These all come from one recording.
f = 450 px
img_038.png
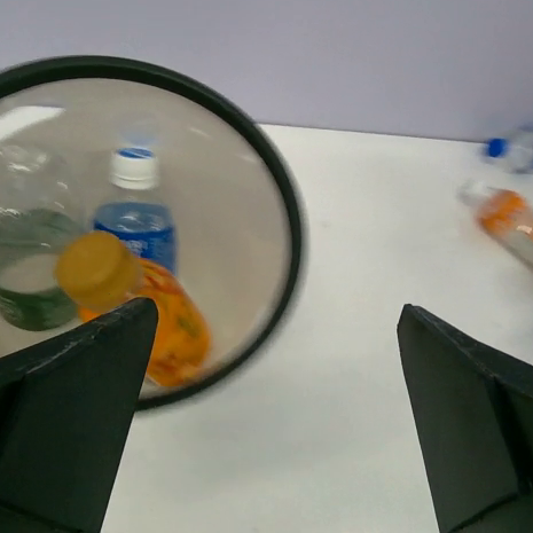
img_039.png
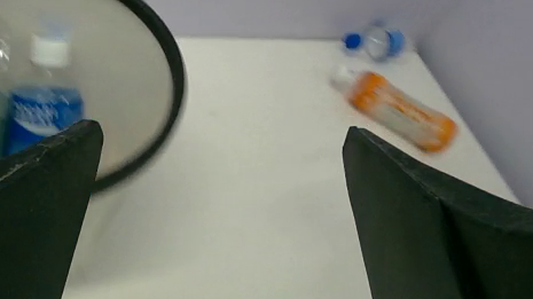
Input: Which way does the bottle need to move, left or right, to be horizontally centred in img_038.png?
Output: left
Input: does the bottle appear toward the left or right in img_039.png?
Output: left
